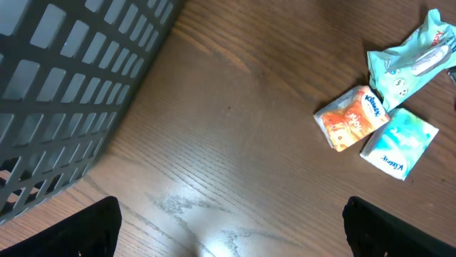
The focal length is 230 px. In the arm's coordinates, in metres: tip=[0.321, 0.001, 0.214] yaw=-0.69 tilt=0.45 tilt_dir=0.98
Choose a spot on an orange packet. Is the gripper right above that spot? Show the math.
Orange packet: at (352, 117)
Going straight down, the gripper lands at: (236, 153)
Error right in the image ≈ 0.137 m
Error up in the image ≈ 0.049 m
Image right, in the arm's axes = (cos(yaw), sin(yaw)) = (cos(-0.69), sin(-0.69)) = (0.771, -0.637)
Image up, in the arm's axes = (-sin(yaw), cos(yaw)) = (0.637, 0.771)
Move = error right × image right + error up × image up = 0.137 × (0.771, -0.637) + 0.049 × (0.637, 0.771) = (0.137, -0.049) m
New position = tip + move = (0.321, 0.001) + (0.137, -0.049) = (0.458, -0.048) m
Distance to move = √(0.137² + (-0.049)²) = 0.145 m
Lined up (within 0.02 m)? 0.145 ≥ 0.02, so no
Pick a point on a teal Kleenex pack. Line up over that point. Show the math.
Teal Kleenex pack: at (397, 143)
Going straight down, the gripper lands at: (236, 153)
Error right in the image ≈ 0.193 m
Error up in the image ≈ 0.018 m
Image right, in the arm's axes = (cos(yaw), sin(yaw)) = (cos(-0.69), sin(-0.69)) = (0.771, -0.637)
Image up, in the arm's axes = (-sin(yaw), cos(yaw)) = (0.637, 0.771)
Move = error right × image right + error up × image up = 0.193 × (0.771, -0.637) + 0.018 × (0.637, 0.771) = (0.160, -0.109) m
New position = tip + move = (0.321, 0.001) + (0.160, -0.109) = (0.481, -0.108) m
Distance to move = √(0.160² + (-0.109)²) = 0.194 m
Lined up before the move (within 0.02 m)? 0.194 ≥ 0.02, so no
